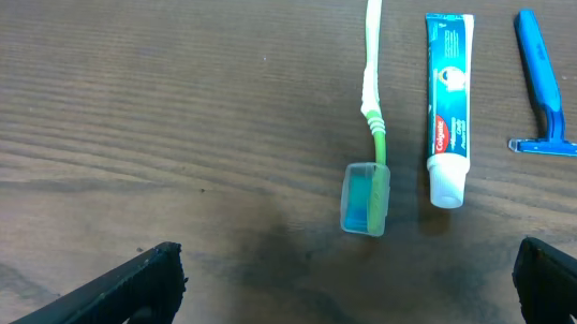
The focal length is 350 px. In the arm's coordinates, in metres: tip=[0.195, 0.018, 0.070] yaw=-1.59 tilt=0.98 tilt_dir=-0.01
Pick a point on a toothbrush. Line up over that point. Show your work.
Toothbrush: at (371, 109)
Going straight down, the gripper lands at: (339, 291)
Error right in the picture ≈ 0.018 m
Error up in the picture ≈ 0.101 m
Picture right, in the arm's axes = (cos(yaw), sin(yaw)) = (cos(-1.59), sin(-1.59)) = (-0.019, -1.000)
Picture up, in the arm's axes = (-sin(yaw), cos(yaw)) = (1.000, -0.019)
Move = error right * picture right + error up * picture up = 0.018 * (-0.019, -1.000) + 0.101 * (1.000, -0.019) = (0.101, -0.020) m
Target = tip + move = (0.195, 0.018) + (0.101, -0.020) = (0.296, -0.002) m
Length of the move = sqrt(0.101^2 + (-0.020)^2) = 0.103 m
Lined up already (within 0.02 m)? 0.103 >= 0.02, so no
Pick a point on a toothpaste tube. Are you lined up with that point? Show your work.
Toothpaste tube: at (449, 27)
Going straight down, the gripper lands at: (339, 291)
Error right in the picture ≈ 0.072 m
Error up in the picture ≈ 0.161 m
Picture right, in the arm's axes = (cos(yaw), sin(yaw)) = (cos(-1.59), sin(-1.59)) = (-0.019, -1.000)
Picture up, in the arm's axes = (-sin(yaw), cos(yaw)) = (1.000, -0.019)
Move = error right * picture right + error up * picture up = 0.072 * (-0.019, -1.000) + 0.161 * (1.000, -0.019) = (0.160, -0.075) m
Target = tip + move = (0.195, 0.018) + (0.160, -0.075) = (0.355, -0.057) m
Length of the move = sqrt(0.160^2 + (-0.075)^2) = 0.177 m
Lined up (within 0.02 m)? 0.177 >= 0.02, so no
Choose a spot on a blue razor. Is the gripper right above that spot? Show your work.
Blue razor: at (551, 145)
Going straight down, the gripper lands at: (339, 291)
Error right in the picture ≈ 0.118 m
Error up in the picture ≈ 0.074 m
Picture right, in the arm's axes = (cos(yaw), sin(yaw)) = (cos(-1.59), sin(-1.59)) = (-0.019, -1.000)
Picture up, in the arm's axes = (-sin(yaw), cos(yaw)) = (1.000, -0.019)
Move = error right * picture right + error up * picture up = 0.118 * (-0.019, -1.000) + 0.074 * (1.000, -0.019) = (0.072, -0.119) m
Target = tip + move = (0.195, 0.018) + (0.072, -0.119) = (0.267, -0.101) m
Length of the move = sqrt(0.072^2 + (-0.119)^2) = 0.139 m
Lined up (within 0.02 m)? 0.139 >= 0.02, so no
